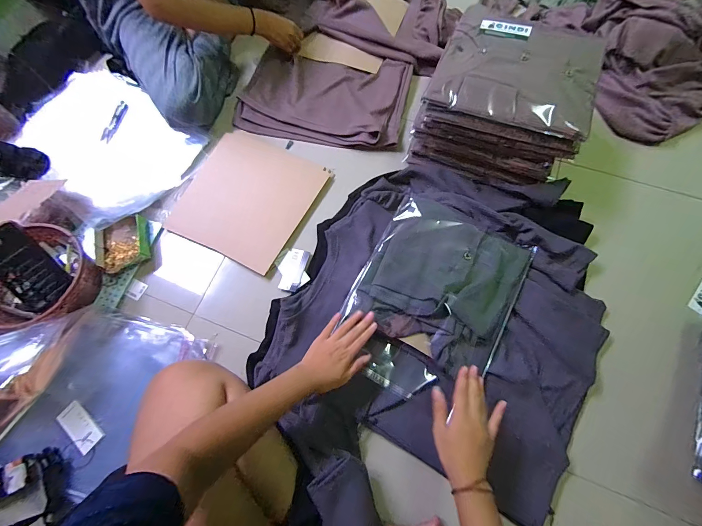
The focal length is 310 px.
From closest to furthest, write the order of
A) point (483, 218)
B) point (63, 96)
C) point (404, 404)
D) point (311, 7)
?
point (404, 404) < point (483, 218) < point (63, 96) < point (311, 7)

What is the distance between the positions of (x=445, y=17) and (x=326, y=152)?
461 mm

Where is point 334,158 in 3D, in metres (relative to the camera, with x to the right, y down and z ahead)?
(-0.037, -0.234, 0.708)

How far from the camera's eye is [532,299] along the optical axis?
0.58 metres

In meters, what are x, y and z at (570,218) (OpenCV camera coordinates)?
(0.438, -0.088, 0.627)

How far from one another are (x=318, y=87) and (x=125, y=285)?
2.026 feet

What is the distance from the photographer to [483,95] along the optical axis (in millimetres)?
546

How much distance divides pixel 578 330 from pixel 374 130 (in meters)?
0.57

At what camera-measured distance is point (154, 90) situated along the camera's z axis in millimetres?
676

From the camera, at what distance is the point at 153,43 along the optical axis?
691mm

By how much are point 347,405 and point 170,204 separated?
557mm

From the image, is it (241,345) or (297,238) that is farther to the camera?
(297,238)

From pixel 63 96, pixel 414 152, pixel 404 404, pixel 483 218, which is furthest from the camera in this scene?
pixel 63 96

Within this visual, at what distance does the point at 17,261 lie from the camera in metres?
0.54

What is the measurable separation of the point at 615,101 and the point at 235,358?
99.2 centimetres

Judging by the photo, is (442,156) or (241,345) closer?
(241,345)

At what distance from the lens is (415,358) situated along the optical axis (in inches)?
21.53

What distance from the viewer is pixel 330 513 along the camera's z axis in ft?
1.35

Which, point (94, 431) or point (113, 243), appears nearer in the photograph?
point (94, 431)

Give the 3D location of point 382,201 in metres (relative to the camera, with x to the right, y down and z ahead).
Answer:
(0.063, -0.124, 0.632)

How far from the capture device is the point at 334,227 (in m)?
0.64

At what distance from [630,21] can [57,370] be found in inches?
54.99

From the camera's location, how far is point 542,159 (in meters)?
0.60
